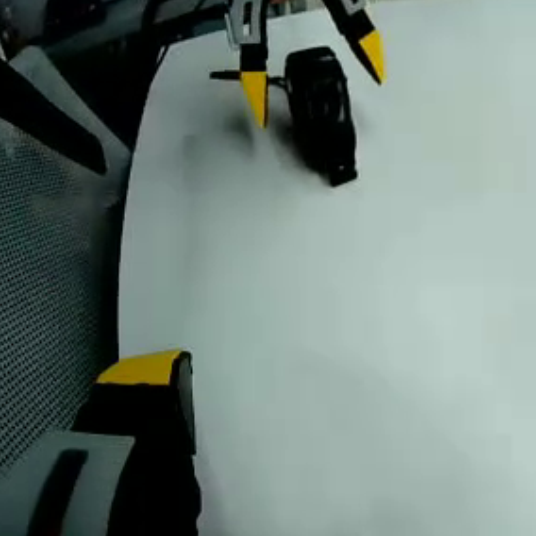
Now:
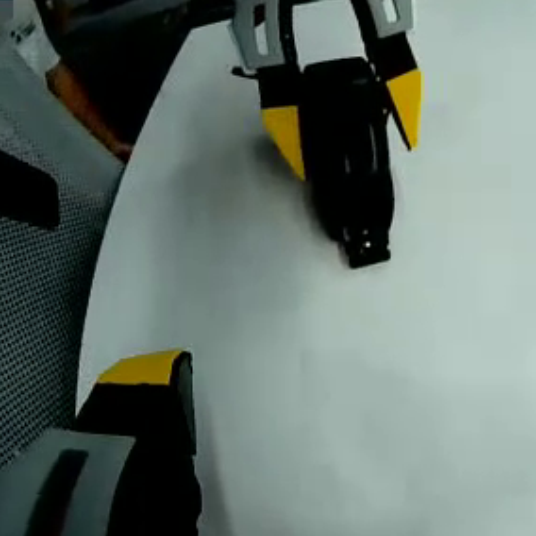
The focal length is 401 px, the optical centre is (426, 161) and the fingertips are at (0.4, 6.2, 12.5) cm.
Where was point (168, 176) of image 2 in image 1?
[173, 147]
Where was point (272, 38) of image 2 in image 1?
[254, 24]
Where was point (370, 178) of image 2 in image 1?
[339, 123]
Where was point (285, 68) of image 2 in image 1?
[260, 47]
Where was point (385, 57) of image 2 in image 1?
[353, 26]
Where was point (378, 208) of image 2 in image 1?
[346, 145]
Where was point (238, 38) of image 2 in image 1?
[231, 24]
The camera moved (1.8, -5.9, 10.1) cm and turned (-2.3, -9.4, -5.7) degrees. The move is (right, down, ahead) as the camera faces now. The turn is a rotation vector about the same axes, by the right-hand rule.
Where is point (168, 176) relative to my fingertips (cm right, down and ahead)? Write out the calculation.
Same point in image 1: (173, 147)
Lens distortion: significant, but it mostly cancels in the depth
Without the rotation = (173, 147) rotated by (2.3, 9.4, 5.7) degrees = (259, 113)
Shift in x = 259 - 168 = 91 px
Pixels from centre = 259 - 426 = -167 px
Depth = (focal length * move right - pixels from centre * move ahead) / shift = (401 * 1.8 - (-167) * 10.1) / 91 = (721.8 - (-1686.7)) / 91 = 2408.5 / 91 = 26.5 cm
Right of the camera: about -20.0 cm
Down from the camera: about 1.1 cm
From the fingertips = (right, down, depth) - fingertips = (-20.0, 1.1, 26.5) - (0.4, 6.2, 12.5) = (-20.4, -5.1, 14.0) cm
Would the fingertips close on that exact spot? no
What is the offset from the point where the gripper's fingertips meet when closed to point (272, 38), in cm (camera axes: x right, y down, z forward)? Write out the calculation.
Same point in image 1: (254, 24)
Lens distortion: too large to triangulate
Depth by eye: about 19.3 cm
Right of the camera: about -8.1 cm
Down from the camera: about -6.5 cm
From the fingertips = (right, down, depth) - fingertips = (-8.1, -6.5, 19.3) - (0.4, 6.2, 12.5) = (-8.5, -12.7, 6.8) cm
Would the fingertips close on that exact spot? no
